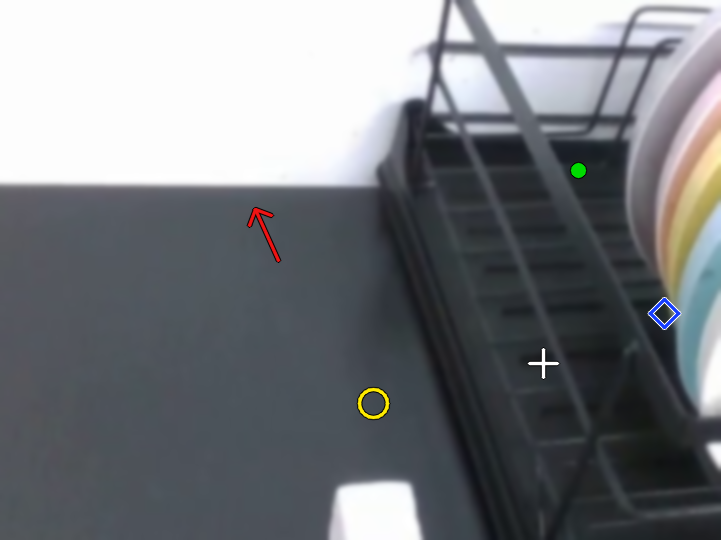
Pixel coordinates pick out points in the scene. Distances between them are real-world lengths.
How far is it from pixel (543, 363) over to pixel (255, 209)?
178mm
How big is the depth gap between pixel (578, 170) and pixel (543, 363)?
129mm
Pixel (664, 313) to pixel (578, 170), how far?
123mm
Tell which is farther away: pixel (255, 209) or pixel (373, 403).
pixel (255, 209)
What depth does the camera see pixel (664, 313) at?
614mm
